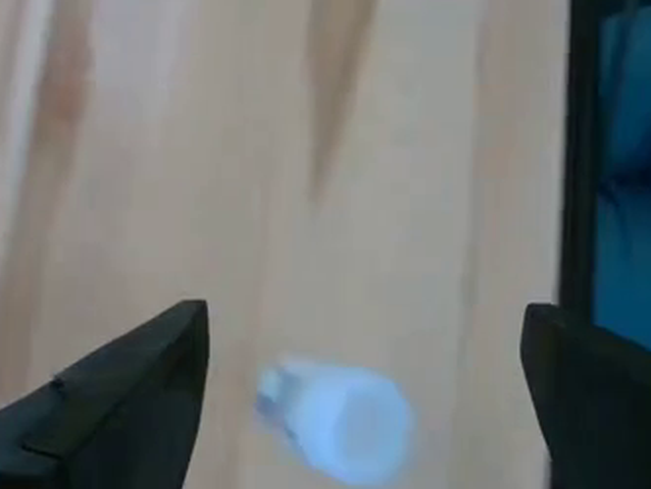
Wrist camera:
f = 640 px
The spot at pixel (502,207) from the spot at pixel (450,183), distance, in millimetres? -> 29 millimetres
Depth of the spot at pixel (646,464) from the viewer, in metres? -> 0.076 metres
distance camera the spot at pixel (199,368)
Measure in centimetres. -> 9.8 centimetres
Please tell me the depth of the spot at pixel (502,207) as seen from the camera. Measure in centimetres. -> 28.4 centimetres
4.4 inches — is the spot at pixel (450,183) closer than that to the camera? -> no
